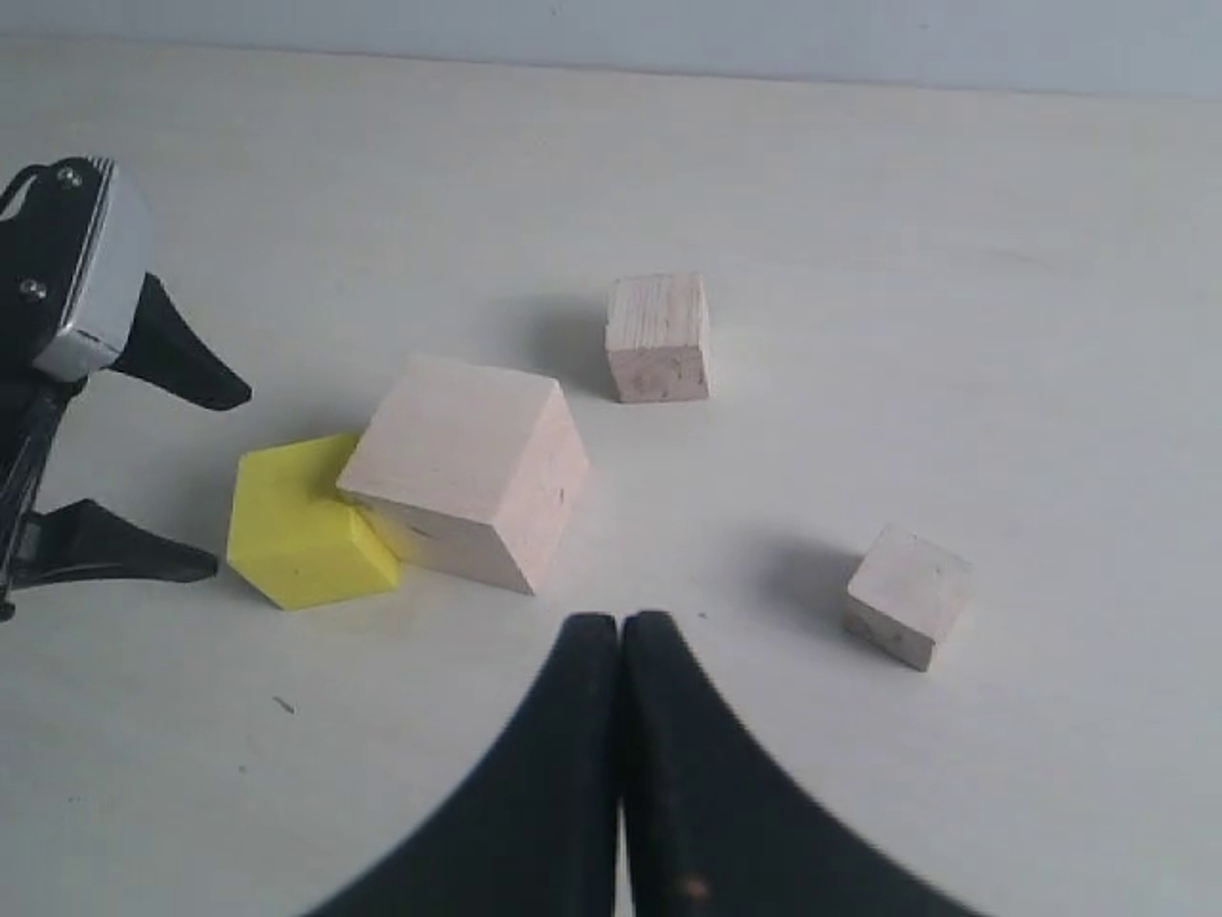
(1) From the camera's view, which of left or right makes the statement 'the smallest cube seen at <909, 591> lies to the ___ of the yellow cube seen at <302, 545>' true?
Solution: right
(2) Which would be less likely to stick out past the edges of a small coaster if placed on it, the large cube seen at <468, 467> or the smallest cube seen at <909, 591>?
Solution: the smallest cube
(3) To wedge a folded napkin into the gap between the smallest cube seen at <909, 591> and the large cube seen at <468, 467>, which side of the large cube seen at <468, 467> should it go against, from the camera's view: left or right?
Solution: right
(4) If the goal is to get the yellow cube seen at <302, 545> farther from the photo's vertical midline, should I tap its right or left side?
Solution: right
